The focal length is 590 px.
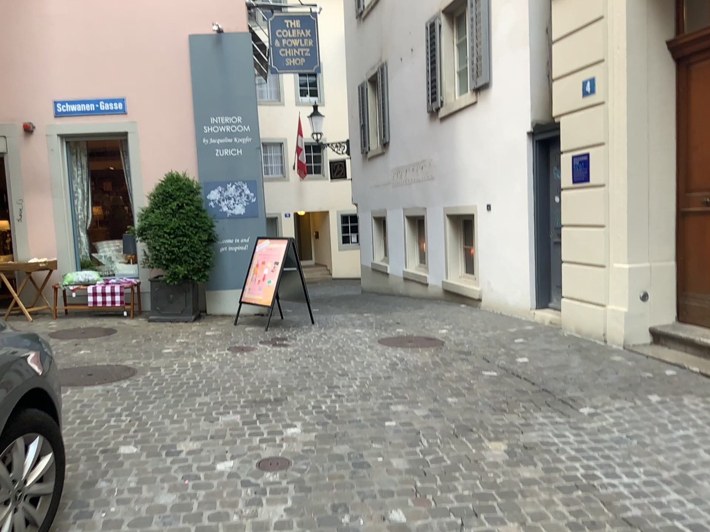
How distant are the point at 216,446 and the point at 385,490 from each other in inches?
40.0

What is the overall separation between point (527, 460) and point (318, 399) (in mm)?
1470

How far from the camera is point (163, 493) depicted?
2723mm

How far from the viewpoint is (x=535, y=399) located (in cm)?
405

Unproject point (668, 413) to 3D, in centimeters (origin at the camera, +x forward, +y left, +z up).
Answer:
(376, -204, -94)

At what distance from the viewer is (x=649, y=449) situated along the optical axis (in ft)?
10.7

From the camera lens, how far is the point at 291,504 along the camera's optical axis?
2.64 m

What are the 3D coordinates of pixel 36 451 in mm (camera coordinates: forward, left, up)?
(2297, 1218, -722)

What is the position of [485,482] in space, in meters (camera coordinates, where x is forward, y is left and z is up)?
(2.87, -0.66, -1.05)

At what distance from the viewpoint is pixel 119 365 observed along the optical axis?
187 inches

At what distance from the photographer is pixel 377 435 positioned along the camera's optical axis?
11.2 feet

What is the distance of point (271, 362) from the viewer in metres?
4.92

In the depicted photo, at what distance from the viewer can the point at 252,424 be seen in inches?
141

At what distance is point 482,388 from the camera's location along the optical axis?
14.1ft
